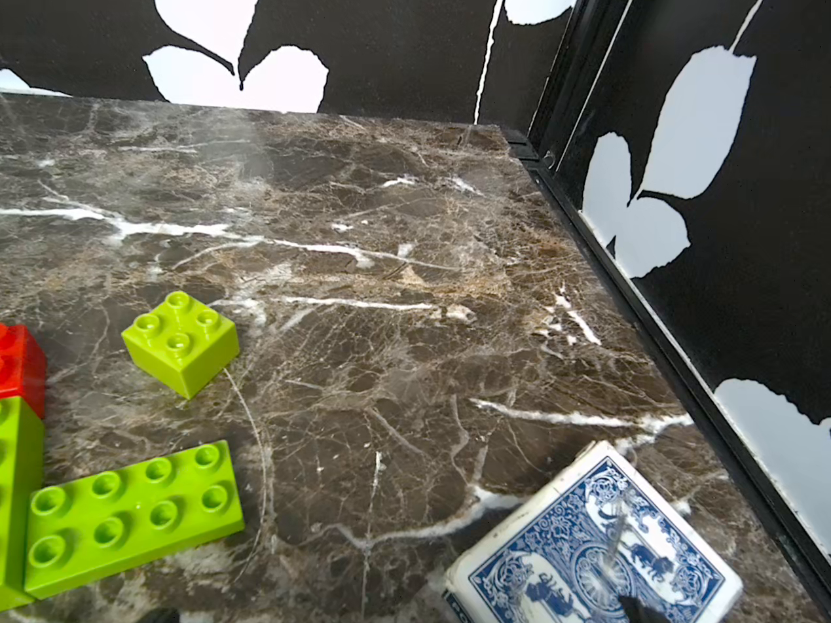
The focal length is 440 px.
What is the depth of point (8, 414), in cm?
15.6
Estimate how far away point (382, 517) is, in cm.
17.2
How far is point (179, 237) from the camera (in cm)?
24.7
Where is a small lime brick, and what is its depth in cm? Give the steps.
Pixel: (182, 341)
Edge pixels: (148, 372), (214, 311)
Size in pixels = √((214 - 148)² + (372 - 311)²) = 90 px
True size ≈ 3.6 cm
Depth = focal length · true size / size in pixels = 440 · 3.6 / 90 = 17.6 cm
